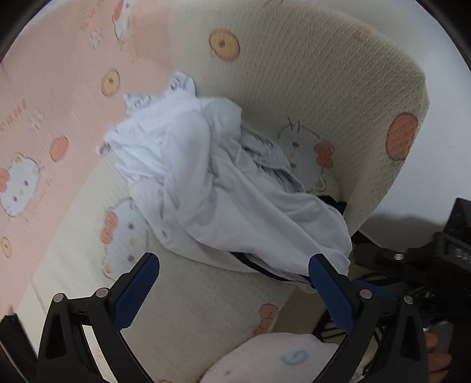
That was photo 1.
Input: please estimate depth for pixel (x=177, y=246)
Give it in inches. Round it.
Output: 9
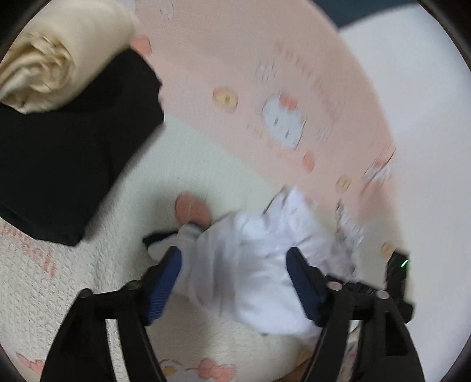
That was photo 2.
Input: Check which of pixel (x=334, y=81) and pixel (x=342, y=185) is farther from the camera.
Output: pixel (x=342, y=185)
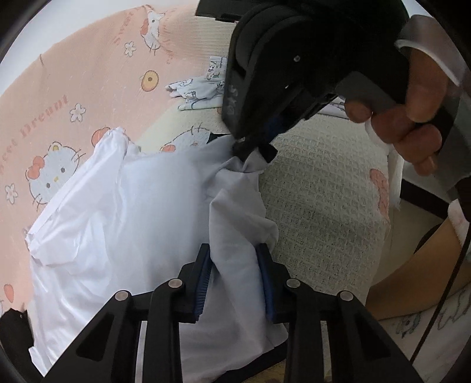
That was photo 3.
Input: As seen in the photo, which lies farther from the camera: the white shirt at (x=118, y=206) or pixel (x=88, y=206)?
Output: pixel (x=88, y=206)
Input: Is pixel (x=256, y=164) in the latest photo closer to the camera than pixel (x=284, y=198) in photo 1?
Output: Yes
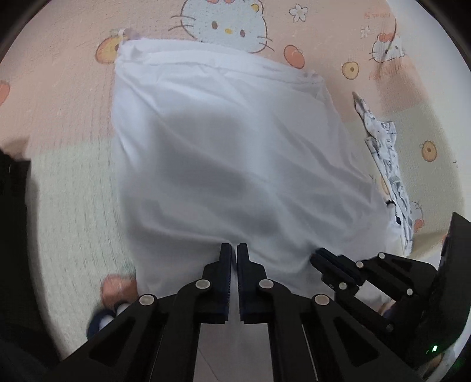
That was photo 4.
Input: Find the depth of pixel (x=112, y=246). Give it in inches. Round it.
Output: 5
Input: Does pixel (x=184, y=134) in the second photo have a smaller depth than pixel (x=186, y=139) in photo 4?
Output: No
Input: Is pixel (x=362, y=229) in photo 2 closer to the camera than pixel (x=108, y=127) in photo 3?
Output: No
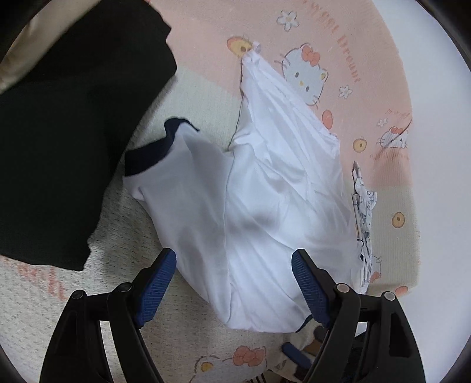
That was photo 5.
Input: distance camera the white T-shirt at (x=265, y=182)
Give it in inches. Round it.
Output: 9
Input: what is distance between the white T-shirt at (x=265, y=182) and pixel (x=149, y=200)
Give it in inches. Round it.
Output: 6
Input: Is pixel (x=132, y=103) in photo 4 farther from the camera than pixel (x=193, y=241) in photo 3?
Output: Yes
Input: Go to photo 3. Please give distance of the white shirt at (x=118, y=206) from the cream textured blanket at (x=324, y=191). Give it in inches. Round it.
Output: 9
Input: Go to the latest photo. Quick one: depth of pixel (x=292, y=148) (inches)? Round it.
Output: 12
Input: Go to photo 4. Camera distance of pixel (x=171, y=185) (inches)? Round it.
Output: 6
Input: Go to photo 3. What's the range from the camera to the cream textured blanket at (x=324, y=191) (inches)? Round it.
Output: 6
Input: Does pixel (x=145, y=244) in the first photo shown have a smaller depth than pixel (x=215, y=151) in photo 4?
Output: No
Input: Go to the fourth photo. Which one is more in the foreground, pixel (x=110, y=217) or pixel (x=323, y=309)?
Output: pixel (x=323, y=309)
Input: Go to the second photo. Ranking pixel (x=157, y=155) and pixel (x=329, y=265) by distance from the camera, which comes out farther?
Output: pixel (x=329, y=265)
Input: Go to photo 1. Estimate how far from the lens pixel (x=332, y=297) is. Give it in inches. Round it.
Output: 3
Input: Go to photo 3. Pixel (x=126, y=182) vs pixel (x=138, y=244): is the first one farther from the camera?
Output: Yes
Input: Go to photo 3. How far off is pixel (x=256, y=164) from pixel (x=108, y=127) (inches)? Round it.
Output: 19
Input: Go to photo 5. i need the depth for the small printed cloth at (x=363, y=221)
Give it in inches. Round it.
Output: 20
